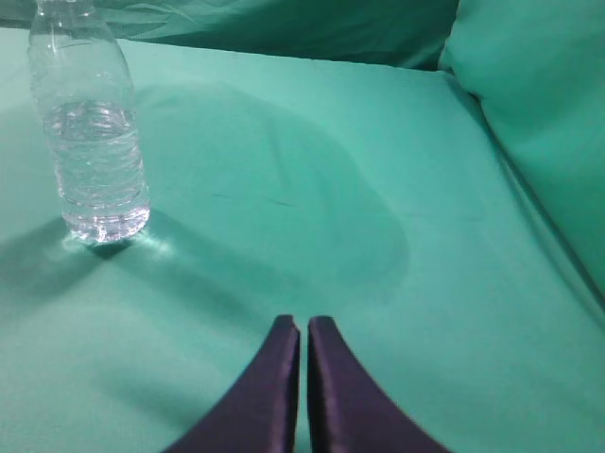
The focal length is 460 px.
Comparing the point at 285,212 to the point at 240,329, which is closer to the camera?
the point at 240,329

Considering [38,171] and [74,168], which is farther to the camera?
[38,171]

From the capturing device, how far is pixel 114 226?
33.2cm

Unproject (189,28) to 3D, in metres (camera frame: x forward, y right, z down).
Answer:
(0.674, -0.166, -0.262)

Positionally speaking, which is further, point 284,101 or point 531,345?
point 284,101

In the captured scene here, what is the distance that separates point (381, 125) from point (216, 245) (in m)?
0.25

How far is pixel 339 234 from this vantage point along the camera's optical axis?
0.36 m

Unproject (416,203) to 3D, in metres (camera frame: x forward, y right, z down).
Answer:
(0.396, 0.096, -0.006)

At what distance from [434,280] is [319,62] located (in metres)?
0.41

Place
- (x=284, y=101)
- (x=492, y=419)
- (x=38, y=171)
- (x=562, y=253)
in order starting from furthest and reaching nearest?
(x=284, y=101), (x=38, y=171), (x=562, y=253), (x=492, y=419)

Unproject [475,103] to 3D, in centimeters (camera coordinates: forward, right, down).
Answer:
(56.0, 20.6, -12.8)

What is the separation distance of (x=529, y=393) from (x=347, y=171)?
23.4cm

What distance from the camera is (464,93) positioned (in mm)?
583

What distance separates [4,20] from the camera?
0.68 meters

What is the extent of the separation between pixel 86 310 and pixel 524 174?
376mm

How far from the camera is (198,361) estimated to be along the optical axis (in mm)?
264

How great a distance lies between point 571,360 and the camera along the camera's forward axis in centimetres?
28.0

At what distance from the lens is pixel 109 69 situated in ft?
0.90

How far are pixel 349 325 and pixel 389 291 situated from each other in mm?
42

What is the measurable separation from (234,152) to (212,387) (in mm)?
245

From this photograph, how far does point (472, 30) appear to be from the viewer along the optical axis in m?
0.55

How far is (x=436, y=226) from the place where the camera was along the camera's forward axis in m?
0.37

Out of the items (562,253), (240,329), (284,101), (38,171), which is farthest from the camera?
(284,101)
